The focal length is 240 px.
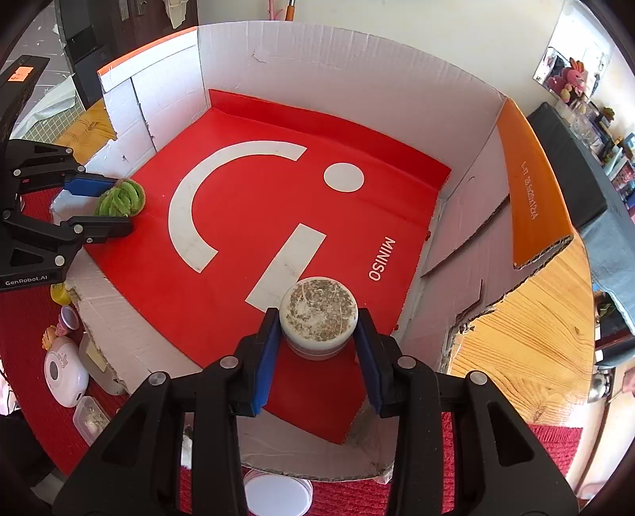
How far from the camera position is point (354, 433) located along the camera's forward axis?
100 mm

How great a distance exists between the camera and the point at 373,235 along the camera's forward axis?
164 mm

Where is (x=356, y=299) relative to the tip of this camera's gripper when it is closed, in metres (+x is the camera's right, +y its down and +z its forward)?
(0.023, -0.010, 0.012)

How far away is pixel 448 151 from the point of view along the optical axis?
0.155 meters

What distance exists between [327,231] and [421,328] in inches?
3.40

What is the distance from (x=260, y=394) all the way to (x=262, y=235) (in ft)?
0.359

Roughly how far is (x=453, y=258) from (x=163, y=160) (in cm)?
25.0

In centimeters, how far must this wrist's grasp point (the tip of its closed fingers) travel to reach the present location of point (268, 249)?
5.6

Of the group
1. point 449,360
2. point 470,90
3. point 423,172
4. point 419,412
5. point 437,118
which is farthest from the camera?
point 423,172

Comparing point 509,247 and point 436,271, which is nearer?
point 509,247

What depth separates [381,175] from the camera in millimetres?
188

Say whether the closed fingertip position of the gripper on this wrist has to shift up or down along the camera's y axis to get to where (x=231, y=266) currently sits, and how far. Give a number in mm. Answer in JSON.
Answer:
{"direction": "up", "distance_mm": 28}

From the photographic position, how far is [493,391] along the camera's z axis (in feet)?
0.172

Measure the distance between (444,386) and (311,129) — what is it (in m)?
0.214

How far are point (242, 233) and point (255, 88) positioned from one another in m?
0.148

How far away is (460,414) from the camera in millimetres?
55

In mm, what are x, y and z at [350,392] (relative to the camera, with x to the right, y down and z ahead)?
(18, 71, 111)

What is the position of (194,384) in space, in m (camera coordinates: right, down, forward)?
(-0.040, 0.044, 0.066)

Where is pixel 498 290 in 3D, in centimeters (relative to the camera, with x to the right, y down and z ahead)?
(6.4, 1.3, 6.7)

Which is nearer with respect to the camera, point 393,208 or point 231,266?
point 231,266

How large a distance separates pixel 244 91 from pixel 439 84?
0.178m

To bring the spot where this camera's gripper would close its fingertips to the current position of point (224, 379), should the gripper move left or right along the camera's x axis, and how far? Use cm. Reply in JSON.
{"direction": "left", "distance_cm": 2.9}

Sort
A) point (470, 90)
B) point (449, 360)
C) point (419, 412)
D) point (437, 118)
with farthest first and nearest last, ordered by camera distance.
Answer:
point (437, 118) > point (470, 90) > point (449, 360) > point (419, 412)

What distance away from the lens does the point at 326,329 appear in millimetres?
98

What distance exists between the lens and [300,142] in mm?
203

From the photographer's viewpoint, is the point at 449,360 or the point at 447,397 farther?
the point at 449,360

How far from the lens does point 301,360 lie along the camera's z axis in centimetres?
11.9
